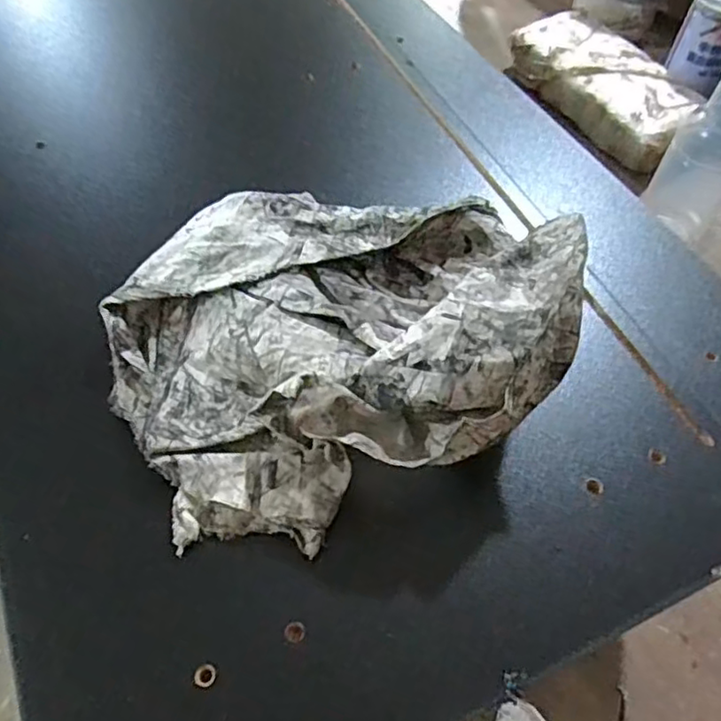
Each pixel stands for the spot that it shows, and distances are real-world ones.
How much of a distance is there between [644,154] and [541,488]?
21.55 inches

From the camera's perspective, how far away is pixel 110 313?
0.888 feet

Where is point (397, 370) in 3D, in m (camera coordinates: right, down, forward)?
(0.013, 0.004, 0.235)

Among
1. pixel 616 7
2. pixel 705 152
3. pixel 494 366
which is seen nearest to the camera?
pixel 494 366

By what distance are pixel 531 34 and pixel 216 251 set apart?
2.108 feet

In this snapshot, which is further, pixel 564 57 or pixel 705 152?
pixel 564 57

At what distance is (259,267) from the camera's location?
11.17 inches

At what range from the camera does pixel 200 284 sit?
0.279 m

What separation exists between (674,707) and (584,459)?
27.0 cm

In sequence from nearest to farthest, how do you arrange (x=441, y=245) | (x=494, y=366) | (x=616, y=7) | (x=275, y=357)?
(x=494, y=366)
(x=275, y=357)
(x=441, y=245)
(x=616, y=7)

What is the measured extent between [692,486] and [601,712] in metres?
0.238

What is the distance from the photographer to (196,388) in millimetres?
263

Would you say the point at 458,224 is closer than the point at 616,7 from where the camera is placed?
Yes

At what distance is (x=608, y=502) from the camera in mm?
254

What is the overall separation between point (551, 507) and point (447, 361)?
74 millimetres

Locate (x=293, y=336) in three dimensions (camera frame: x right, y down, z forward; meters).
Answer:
(-0.027, -0.010, 0.259)

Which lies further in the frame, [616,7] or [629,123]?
[616,7]

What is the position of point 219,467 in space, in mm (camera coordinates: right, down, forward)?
(-53, 40, 243)

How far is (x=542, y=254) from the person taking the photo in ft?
0.827

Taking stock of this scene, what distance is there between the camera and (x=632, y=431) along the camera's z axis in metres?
0.270

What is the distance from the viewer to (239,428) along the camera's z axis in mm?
252

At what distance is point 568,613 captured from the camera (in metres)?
0.237

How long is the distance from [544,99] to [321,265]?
58.5cm
